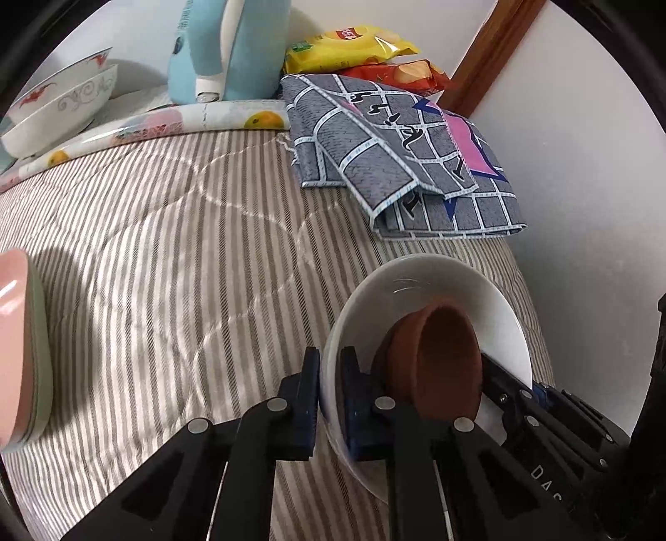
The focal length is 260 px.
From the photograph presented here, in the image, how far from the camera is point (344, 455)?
0.074m

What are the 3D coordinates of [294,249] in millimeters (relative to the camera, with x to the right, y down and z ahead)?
(-24, -27, 172)

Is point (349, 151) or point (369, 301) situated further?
point (349, 151)

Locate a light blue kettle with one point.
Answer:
[233, 45]

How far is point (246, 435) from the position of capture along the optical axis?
6.1cm

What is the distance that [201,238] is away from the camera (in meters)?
0.155

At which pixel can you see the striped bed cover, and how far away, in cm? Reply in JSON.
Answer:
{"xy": [166, 249], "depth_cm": 14.4}

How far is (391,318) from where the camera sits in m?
0.133

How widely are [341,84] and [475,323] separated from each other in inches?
9.40

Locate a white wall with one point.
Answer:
(582, 187)

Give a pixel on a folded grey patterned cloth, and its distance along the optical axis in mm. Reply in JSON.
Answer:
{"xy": [399, 158], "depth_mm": 145}

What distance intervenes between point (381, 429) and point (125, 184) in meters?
0.247

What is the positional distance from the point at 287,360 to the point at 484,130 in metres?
0.530

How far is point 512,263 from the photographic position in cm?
25.8

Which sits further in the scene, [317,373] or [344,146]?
[344,146]

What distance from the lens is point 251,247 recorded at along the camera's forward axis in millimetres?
163

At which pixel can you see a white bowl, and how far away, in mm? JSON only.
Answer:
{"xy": [437, 287], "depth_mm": 135}

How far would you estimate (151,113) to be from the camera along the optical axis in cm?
15.9

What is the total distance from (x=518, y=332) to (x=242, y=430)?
146 millimetres

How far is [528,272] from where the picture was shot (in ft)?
1.125

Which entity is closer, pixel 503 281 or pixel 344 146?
pixel 344 146

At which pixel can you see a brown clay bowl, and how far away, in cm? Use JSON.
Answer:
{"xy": [445, 358], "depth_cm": 12.5}

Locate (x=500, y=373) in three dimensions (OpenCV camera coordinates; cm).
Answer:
(9.3, 4.6, 11.1)
